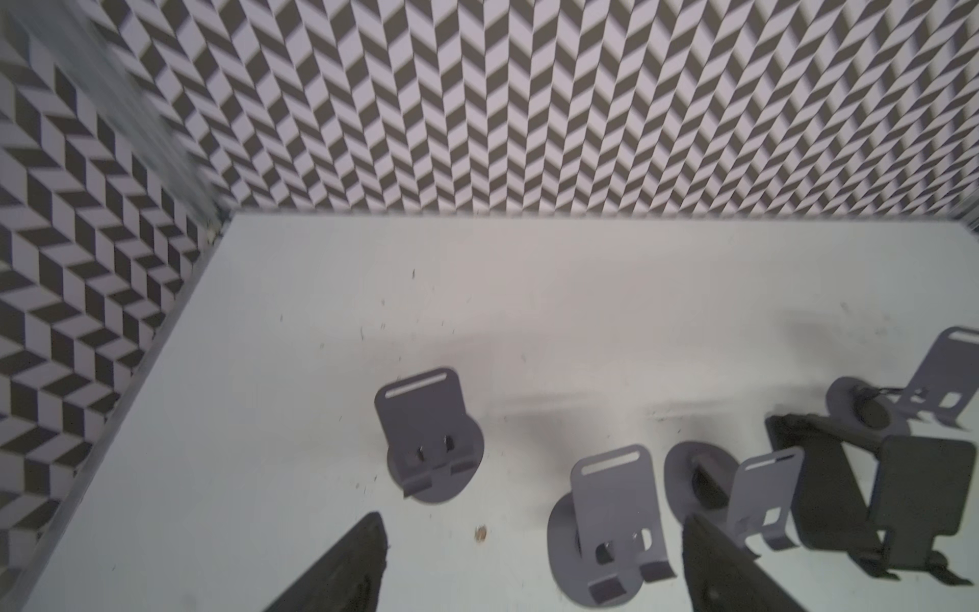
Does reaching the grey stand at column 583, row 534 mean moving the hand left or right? Right, I think.
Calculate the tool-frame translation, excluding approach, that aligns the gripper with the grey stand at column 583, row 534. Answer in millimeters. Move 40 millimeters right and 122 millimeters down.
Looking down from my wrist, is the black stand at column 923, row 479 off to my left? No.
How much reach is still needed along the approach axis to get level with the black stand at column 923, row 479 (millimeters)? 112 millimeters forward.
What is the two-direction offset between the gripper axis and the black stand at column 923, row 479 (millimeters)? You'd move 293 millimeters right and 111 millimeters down.
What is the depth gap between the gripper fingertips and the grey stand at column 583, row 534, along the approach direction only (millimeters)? Close to 83 millimeters.
